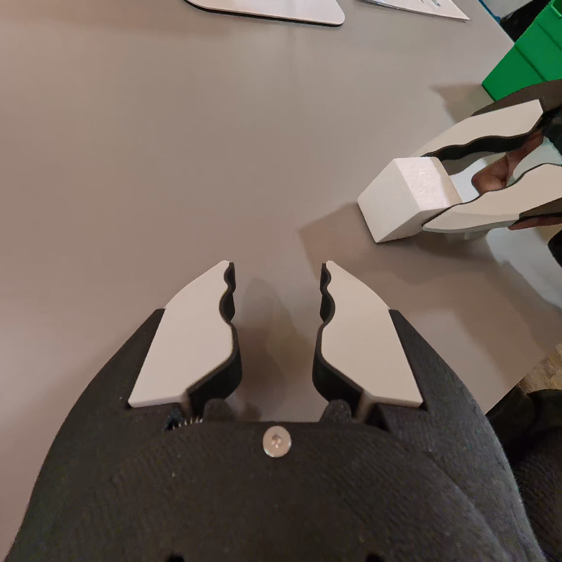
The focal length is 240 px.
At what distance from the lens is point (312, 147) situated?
0.768 ft

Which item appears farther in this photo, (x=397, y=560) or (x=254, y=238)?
(x=254, y=238)

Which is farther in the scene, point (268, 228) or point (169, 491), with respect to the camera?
point (268, 228)

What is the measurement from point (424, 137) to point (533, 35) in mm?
230

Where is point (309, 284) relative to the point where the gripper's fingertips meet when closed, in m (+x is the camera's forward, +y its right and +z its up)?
(0.040, 0.024, -0.012)

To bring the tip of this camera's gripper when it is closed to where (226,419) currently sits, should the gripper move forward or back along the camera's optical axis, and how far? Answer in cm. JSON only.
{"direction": "back", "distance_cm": 8.7}

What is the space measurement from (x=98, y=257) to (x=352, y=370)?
162 mm

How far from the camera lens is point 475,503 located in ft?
0.146

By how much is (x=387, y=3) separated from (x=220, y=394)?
605mm

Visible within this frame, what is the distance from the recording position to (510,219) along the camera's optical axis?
16.4cm

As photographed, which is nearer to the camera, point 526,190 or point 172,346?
point 172,346

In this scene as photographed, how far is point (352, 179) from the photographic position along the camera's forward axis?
9.24 inches

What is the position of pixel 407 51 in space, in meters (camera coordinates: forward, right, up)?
(0.356, 0.191, 0.346)

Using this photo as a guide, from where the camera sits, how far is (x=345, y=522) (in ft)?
0.130

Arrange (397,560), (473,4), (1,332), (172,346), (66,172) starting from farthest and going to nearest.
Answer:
(473,4), (66,172), (1,332), (172,346), (397,560)

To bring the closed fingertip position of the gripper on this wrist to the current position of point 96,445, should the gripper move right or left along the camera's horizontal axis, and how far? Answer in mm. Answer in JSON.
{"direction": "left", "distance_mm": 40}

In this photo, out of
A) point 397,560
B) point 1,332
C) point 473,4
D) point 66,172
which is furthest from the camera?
point 473,4

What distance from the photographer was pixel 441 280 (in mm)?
224

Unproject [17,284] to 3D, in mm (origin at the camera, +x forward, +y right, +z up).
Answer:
(132, -148, -2)

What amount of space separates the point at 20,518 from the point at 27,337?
81 millimetres

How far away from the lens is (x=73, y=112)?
6.85 inches

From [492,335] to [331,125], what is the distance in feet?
0.863

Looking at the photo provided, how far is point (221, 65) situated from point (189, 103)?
0.067m

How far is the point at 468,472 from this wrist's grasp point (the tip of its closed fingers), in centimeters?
11.5

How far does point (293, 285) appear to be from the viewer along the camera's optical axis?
0.591 ft

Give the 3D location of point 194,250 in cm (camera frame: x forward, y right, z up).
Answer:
(16.7, -6.1, 2.2)

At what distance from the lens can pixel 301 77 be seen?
26.4 centimetres
